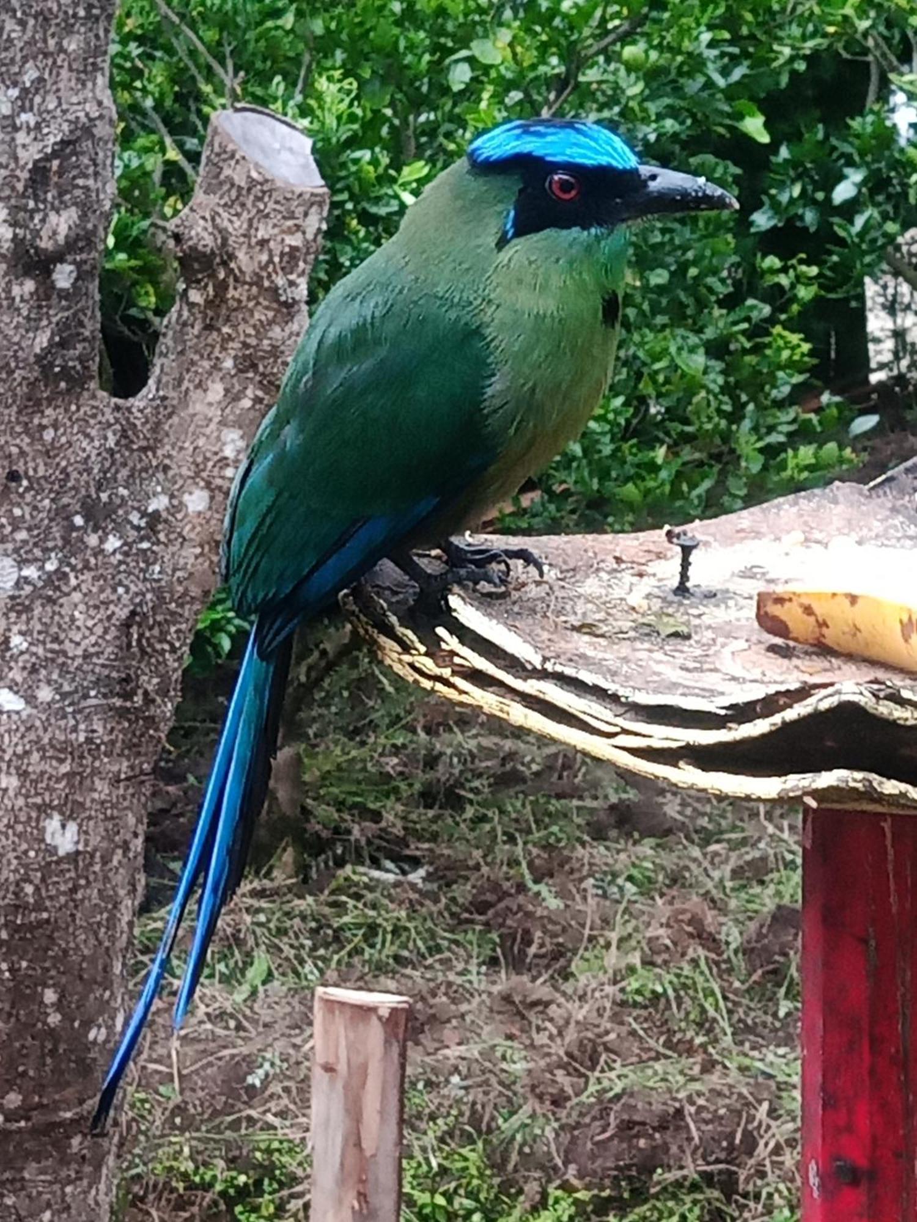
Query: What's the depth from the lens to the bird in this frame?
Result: ~880 mm.
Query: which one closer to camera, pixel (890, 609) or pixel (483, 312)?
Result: Pixel (890, 609).
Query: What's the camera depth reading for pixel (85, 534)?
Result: ~977 mm.
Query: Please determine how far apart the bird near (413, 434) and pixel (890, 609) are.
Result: ~240 mm.
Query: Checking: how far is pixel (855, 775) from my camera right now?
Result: ~625 mm.
